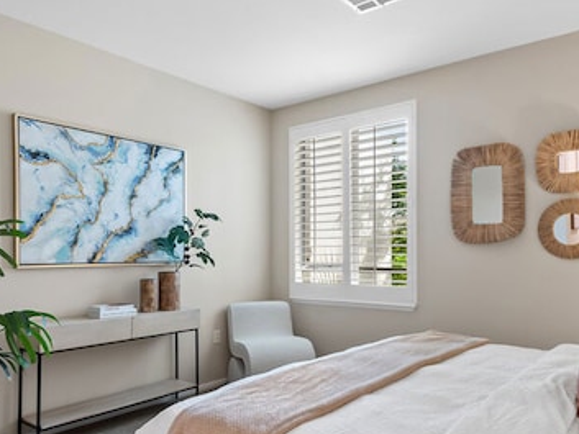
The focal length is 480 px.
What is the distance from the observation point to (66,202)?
336 centimetres

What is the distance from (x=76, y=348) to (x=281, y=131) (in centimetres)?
273

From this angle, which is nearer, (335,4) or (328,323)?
(335,4)

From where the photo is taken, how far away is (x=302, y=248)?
15.1 ft

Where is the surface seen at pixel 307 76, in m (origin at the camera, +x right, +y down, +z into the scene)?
(0.16, -1.12, 3.99)

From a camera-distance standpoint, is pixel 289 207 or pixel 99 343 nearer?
pixel 99 343

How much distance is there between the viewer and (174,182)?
4.00 m

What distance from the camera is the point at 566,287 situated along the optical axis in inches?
121

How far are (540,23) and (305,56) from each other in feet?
5.10

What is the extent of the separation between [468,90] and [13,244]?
3278 mm

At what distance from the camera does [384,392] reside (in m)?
1.84

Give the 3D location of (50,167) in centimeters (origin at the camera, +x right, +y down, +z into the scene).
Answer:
(-155, -31, 330)

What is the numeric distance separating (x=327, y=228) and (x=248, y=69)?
1.49 metres

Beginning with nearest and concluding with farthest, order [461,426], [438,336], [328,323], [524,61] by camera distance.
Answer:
[461,426]
[438,336]
[524,61]
[328,323]

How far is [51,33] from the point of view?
3.37 m

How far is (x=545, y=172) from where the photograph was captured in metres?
3.18

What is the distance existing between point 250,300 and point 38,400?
2072 millimetres

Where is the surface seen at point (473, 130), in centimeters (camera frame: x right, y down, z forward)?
(137, -64, 358)

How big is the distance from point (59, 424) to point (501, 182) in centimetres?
329

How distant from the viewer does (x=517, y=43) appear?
10.9 ft

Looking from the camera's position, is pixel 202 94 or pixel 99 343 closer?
pixel 99 343

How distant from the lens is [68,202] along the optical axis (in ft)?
11.1

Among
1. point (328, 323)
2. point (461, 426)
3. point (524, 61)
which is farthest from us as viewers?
point (328, 323)
